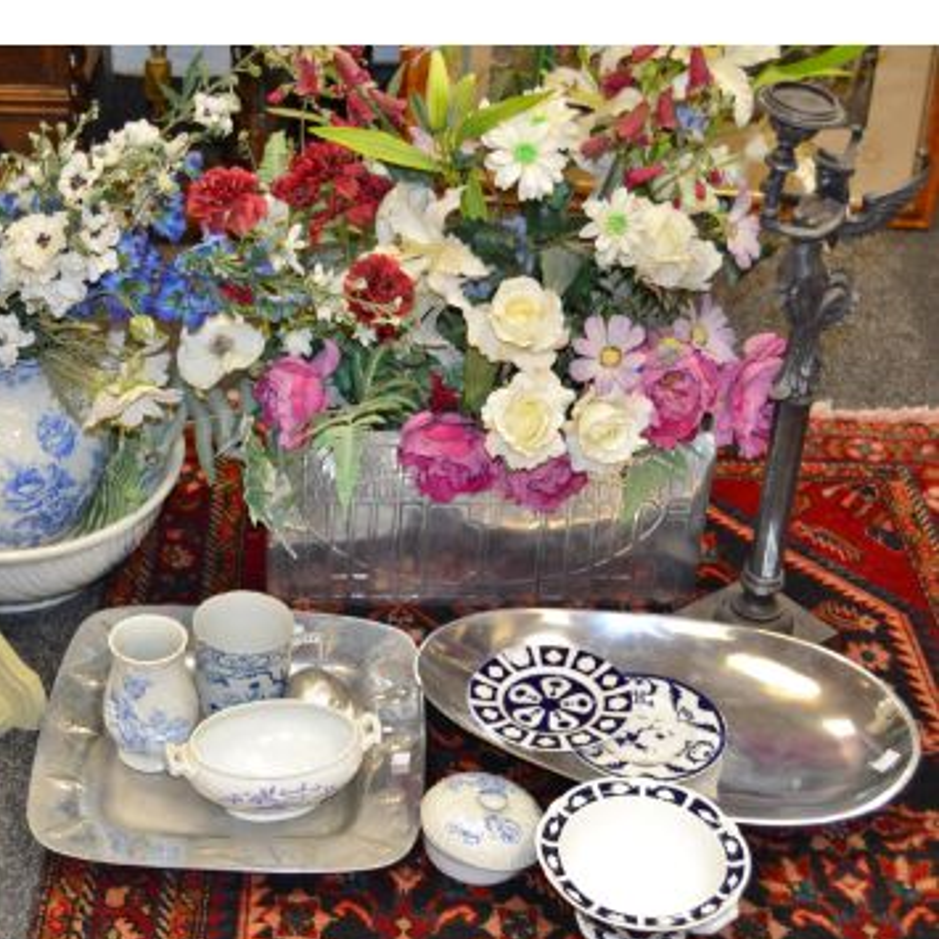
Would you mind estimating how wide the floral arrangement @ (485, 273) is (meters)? 0.61
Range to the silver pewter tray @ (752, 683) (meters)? 2.94
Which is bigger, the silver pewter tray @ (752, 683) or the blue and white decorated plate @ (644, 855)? silver pewter tray
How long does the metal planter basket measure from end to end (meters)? 0.49
